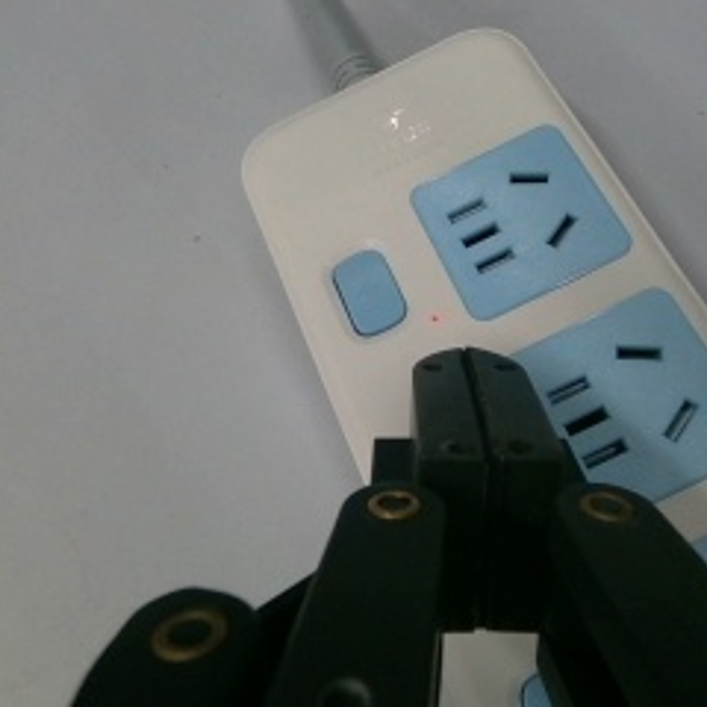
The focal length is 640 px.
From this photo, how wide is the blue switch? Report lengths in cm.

1.2 cm or so.

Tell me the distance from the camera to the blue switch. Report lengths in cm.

It's roughly 12.8 cm from the lens.

